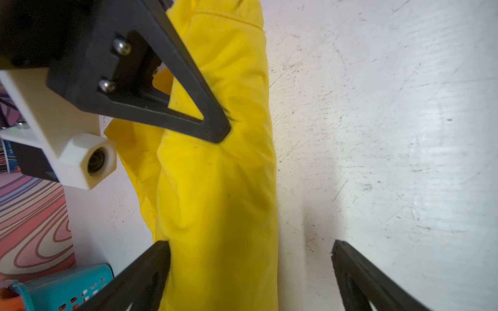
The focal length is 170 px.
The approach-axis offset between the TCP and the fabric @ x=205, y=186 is 0.017 m.
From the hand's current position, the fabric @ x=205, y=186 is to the left.
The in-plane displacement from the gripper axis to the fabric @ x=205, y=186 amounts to 0.025 m to the left and 0.028 m up.
